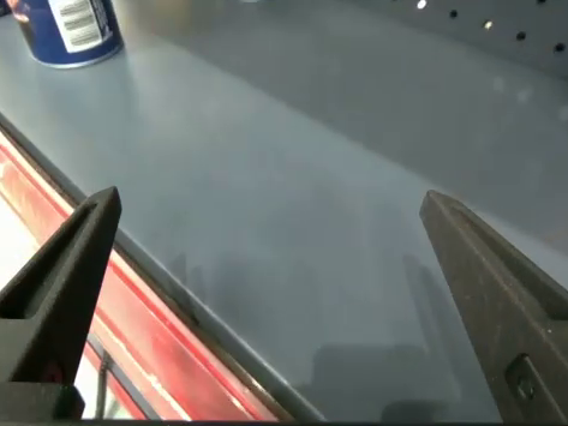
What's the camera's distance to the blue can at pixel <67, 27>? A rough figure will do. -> approx. 0.26 meters
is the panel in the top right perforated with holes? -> Yes, it has small round holes in it.
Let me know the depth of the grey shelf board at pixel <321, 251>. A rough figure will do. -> approx. 0.19 meters
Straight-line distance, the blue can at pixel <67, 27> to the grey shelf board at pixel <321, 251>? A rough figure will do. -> approx. 0.24 meters
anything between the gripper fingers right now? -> Nothing, it's empty
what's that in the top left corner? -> A blue can with a barcode
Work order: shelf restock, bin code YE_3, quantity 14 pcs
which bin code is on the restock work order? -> The bin code is YE_3.
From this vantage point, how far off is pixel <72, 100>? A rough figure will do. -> approx. 0.25 meters
